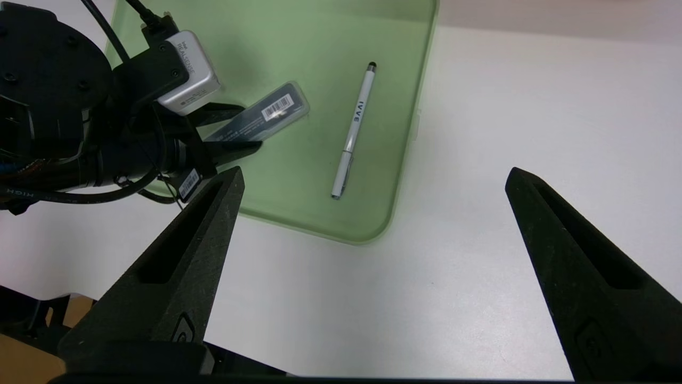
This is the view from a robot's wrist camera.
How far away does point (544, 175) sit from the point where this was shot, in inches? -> 11.9 in
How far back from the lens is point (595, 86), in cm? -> 29.9 cm
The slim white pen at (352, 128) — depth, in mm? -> 341 mm
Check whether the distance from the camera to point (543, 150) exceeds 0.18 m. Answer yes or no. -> Yes
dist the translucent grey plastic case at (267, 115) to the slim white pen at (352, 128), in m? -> 0.090 m
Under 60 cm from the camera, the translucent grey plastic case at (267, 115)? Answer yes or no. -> Yes
